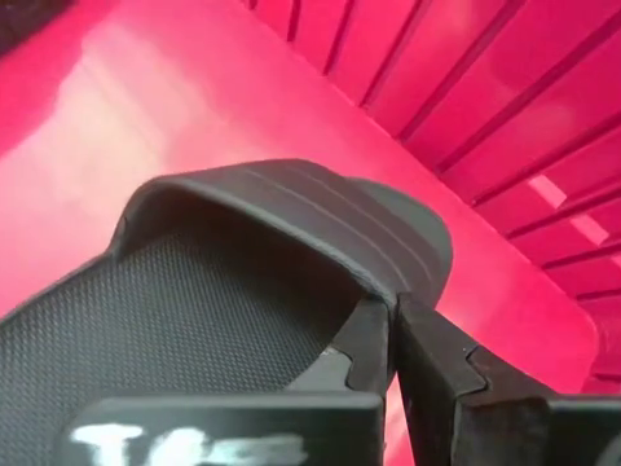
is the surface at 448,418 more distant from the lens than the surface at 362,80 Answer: No
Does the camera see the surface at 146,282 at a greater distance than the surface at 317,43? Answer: No
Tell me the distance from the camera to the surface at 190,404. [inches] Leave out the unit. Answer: 1.4
